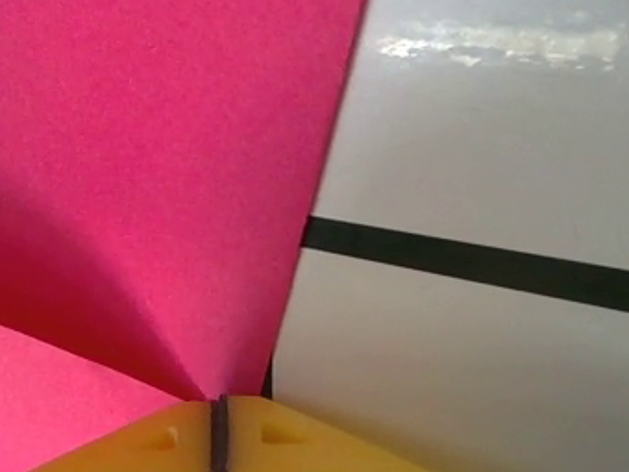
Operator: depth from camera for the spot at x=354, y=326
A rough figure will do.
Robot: about 3 inches
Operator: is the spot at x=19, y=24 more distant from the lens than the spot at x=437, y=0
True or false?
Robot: true
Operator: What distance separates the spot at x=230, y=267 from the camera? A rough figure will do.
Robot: about 4 inches
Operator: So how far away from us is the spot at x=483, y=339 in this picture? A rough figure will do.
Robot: about 3 inches
